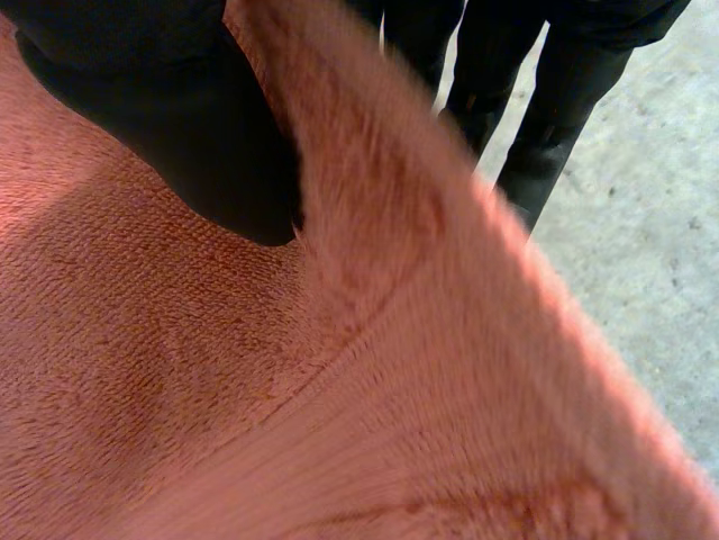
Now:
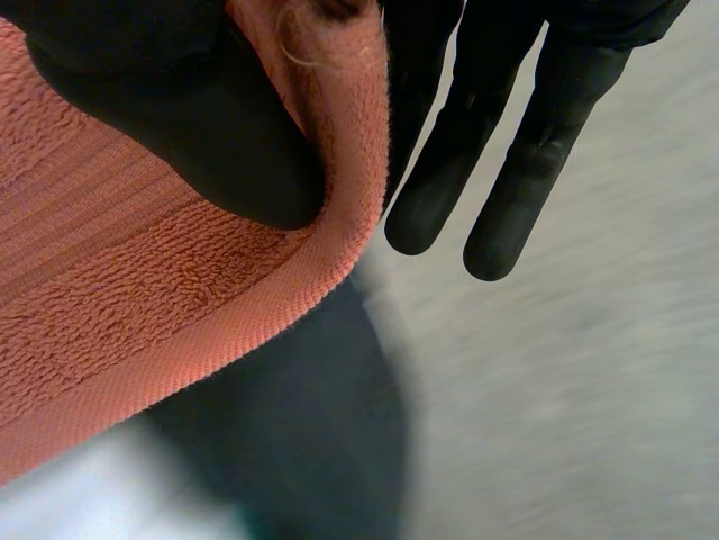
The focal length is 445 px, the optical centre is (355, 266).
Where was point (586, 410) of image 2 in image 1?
out of view
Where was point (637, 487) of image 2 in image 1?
out of view
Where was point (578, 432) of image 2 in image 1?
out of view
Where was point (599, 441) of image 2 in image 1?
out of view
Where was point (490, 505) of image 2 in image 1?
out of view
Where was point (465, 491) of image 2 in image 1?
out of view
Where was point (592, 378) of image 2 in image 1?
out of view
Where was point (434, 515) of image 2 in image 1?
out of view
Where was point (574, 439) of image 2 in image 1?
out of view
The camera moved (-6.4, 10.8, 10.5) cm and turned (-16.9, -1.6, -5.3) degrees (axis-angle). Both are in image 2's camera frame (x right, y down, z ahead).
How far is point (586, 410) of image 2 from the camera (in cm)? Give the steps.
In image 1: out of view, so can't triangulate
Depth by eye ≈ 64.8 cm
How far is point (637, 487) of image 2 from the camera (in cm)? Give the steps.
In image 1: out of view, so can't triangulate
Depth by eye ≈ 65.9 cm
